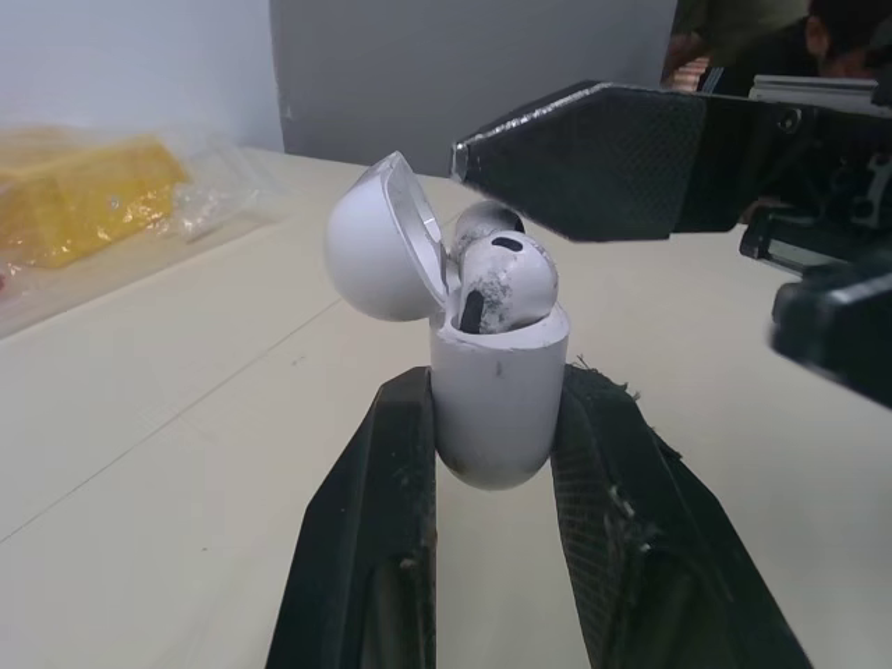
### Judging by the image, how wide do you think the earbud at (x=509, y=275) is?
Looks like 1.4 cm.

